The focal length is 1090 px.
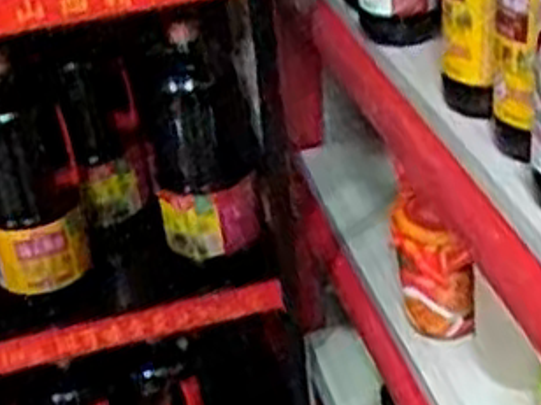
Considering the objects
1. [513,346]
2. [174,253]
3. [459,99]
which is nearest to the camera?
[459,99]

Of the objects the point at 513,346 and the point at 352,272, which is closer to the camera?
the point at 513,346

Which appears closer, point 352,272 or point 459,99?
point 459,99

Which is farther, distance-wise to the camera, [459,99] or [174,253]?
[174,253]

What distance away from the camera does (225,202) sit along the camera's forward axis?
3.900 feet

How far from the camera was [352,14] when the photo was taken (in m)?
1.037

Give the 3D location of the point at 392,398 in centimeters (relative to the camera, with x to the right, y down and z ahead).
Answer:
(14.2, 22.8, 127.7)

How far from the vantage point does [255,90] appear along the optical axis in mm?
1161

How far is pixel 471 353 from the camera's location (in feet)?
3.493

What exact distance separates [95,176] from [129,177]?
0.047 m

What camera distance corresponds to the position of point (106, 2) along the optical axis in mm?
1008

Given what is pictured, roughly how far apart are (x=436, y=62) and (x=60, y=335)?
19.97 inches

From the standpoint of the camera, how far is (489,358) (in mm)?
1048

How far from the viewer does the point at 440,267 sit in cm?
103.0

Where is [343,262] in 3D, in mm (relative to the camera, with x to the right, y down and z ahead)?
(89, 72, 1323)

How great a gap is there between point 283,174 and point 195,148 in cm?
12.5

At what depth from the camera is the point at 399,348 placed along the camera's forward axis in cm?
124.9

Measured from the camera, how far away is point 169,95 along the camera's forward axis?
1.176 meters

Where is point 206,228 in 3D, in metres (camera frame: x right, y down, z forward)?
(-0.070, 0.028, 1.196)

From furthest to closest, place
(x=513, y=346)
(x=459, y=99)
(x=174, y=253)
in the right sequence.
(x=174, y=253) > (x=513, y=346) > (x=459, y=99)

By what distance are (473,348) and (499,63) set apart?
374mm

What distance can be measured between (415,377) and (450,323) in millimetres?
183

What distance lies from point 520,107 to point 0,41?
1.751 ft
